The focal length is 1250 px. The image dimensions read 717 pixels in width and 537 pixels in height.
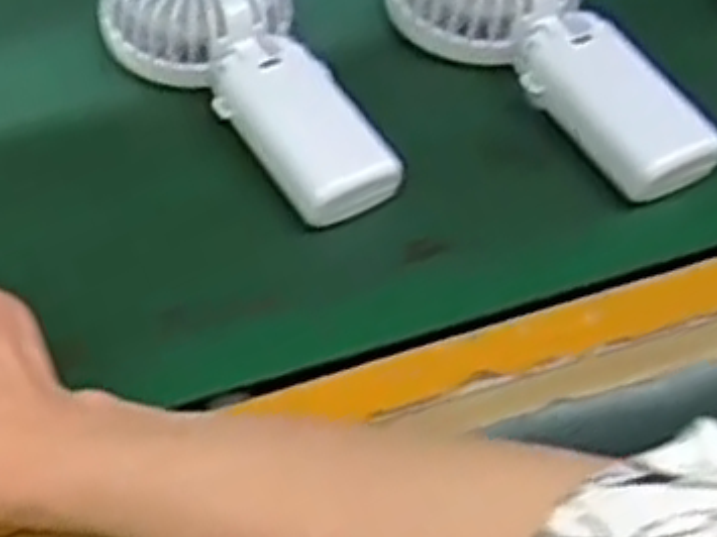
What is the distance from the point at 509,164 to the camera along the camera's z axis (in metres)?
0.558

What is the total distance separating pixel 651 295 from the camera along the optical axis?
50.9cm

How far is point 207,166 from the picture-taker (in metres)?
0.558

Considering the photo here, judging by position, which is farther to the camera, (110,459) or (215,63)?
(215,63)

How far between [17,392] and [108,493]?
0.047m

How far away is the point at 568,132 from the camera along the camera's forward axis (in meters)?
0.574

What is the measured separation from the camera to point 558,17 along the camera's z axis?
1.949 feet

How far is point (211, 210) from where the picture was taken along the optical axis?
1.806 feet

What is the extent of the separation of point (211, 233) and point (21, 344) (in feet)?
0.535

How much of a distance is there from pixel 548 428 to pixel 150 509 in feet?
0.605

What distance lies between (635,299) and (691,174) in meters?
0.080

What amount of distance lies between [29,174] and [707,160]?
0.986ft

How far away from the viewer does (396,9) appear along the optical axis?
613 millimetres

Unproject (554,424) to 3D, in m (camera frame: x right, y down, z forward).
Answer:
(0.071, 0.059, 0.479)

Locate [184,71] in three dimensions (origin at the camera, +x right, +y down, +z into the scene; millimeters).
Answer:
(-80, -90, 570)

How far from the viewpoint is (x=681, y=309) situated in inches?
20.09

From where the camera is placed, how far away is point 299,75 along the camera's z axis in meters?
0.554

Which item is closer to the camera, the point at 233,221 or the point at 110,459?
the point at 110,459

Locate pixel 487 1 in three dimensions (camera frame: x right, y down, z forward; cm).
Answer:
(5.6, -12.1, 59.0)
